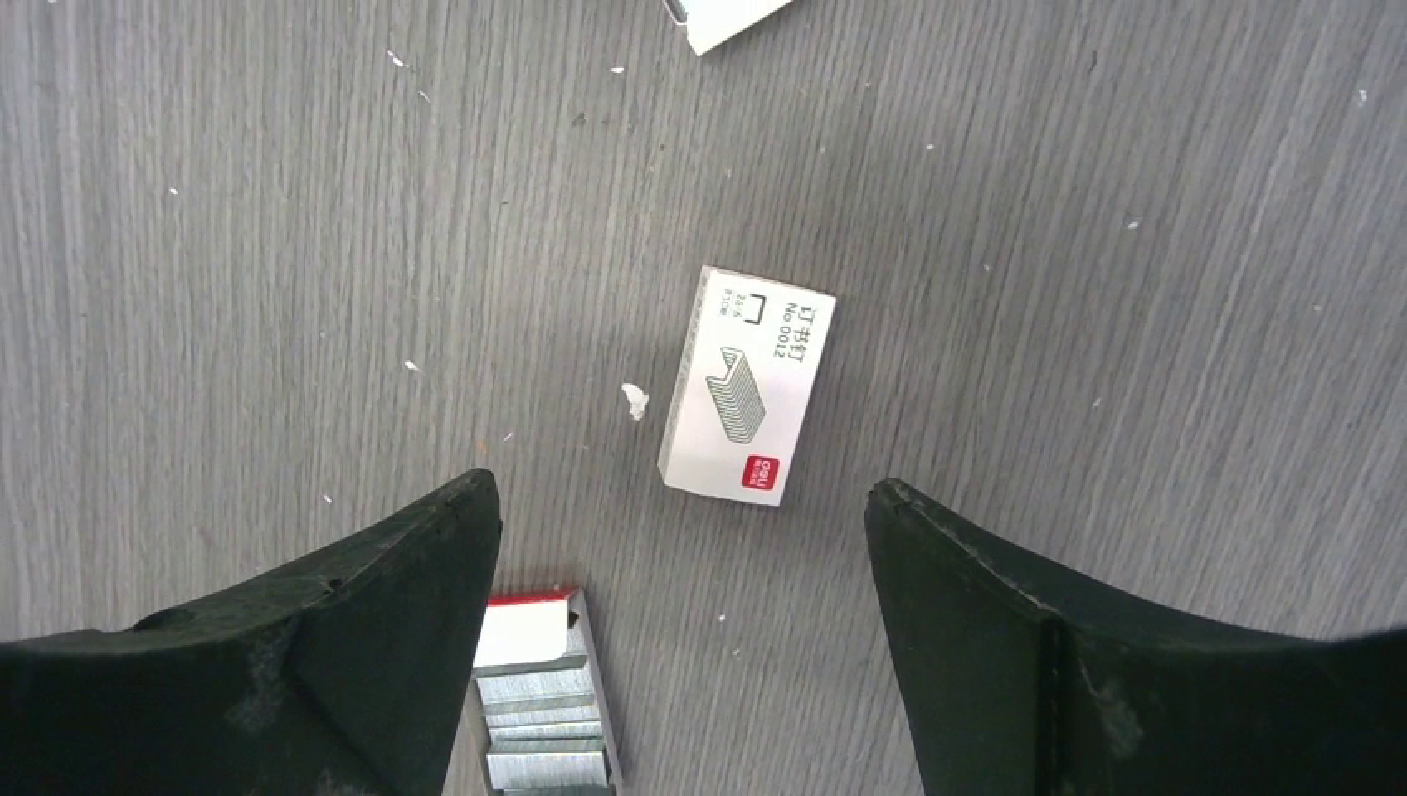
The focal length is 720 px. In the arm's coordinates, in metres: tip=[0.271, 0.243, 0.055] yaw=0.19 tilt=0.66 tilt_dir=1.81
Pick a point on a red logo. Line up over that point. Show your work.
Red logo: at (759, 471)
Spot straight below the gripper: (686, 457)
Error right in the picture ≈ 0.018 m
Error up in the picture ≈ -0.005 m
Picture right, in the arm's axes = (cos(yaw), sin(yaw)) = (cos(0.19), sin(0.19)) = (0.982, 0.189)
Picture up, in the arm's axes = (-sin(yaw), cos(yaw)) = (-0.189, 0.982)
Move = error right * picture right + error up * picture up = 0.018 * (0.982, 0.189) + (-0.005) * (-0.189, 0.982) = (0.019, -0.002) m
Target = tip + move = (0.271, 0.243) + (0.019, -0.002) = (0.290, 0.241) m
Length of the move = sqrt(0.019^2 + (-0.002)^2) = 0.019 m
Already lined up (within 0.02 m)? 0.019 < 0.02, so yes
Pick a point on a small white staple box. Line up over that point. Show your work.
Small white staple box: at (759, 324)
Spot straight below the gripper: (686, 457)
Error right in the picture ≈ 0.017 m
Error up in the picture ≈ 0.032 m
Picture right, in the arm's axes = (cos(yaw), sin(yaw)) = (cos(0.19), sin(0.19)) = (0.982, 0.189)
Picture up, in the arm's axes = (-sin(yaw), cos(yaw)) = (-0.189, 0.982)
Move = error right * picture right + error up * picture up = 0.017 * (0.982, 0.189) + 0.032 * (-0.189, 0.982) = (0.011, 0.035) m
Target = tip + move = (0.271, 0.243) + (0.011, 0.035) = (0.282, 0.278) m
Length of the move = sqrt(0.011^2 + 0.035^2) = 0.037 m
Already lined up (within 0.02 m)? 0.037 >= 0.02, so no
